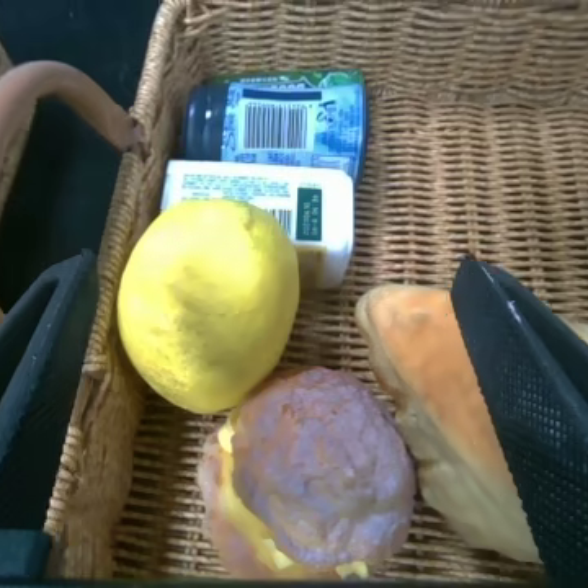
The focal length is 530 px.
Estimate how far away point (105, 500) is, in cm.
18.4
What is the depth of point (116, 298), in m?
0.182
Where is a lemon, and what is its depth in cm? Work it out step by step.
Pixel: (211, 275)
Edge pixels: (173, 403), (239, 203)
Span in the image = √((239 − 173)² + (403 − 203)²) = 211 px
Actual span ≈ 7.1 cm
Depth = focal length × actual span / span in the image = 530 × 7.1 / 211 = 17.8 cm
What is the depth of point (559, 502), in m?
0.086
